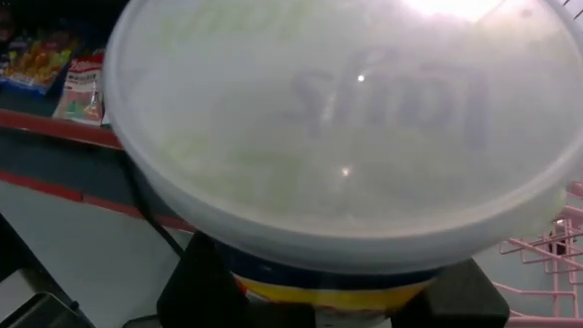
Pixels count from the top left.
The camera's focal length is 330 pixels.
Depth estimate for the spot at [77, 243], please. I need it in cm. 107.4 cm.
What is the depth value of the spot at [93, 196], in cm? 106.3 cm.
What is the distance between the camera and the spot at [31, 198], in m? 1.178 m.
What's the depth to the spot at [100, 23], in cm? 82.0 cm.
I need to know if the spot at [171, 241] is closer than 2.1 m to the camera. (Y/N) Y.
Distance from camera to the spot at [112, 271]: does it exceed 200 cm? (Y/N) N.
